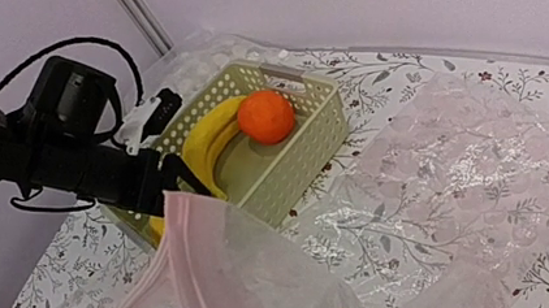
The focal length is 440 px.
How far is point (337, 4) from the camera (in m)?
0.615
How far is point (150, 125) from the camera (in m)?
0.467
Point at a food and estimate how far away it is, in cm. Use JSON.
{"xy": [264, 113], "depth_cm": 56.5}
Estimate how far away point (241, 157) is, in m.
0.620
